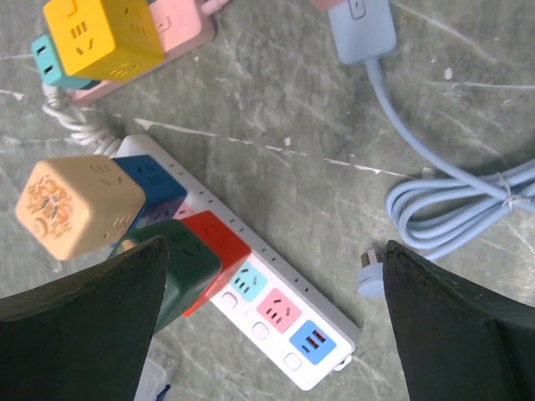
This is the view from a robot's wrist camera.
Query: To move the view from the plug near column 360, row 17 over to the green cube adapter, should the camera pan left or right? Return JSON.
Result: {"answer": "left"}
Query: If the image is revealed gradually from the bottom up, which of the plug or the green cube adapter appears last? Return JSON.
Result: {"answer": "the plug"}
Query: Sweeping sideways from the photo's centre, which direction gets you to the edge without ever passing the plug, right or left? Return JSON.
Result: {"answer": "left"}
Query: Reading the image line by line, starting at the top like a page of text, which of the plug or the green cube adapter comes later? Return JSON.
Result: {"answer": "the green cube adapter"}
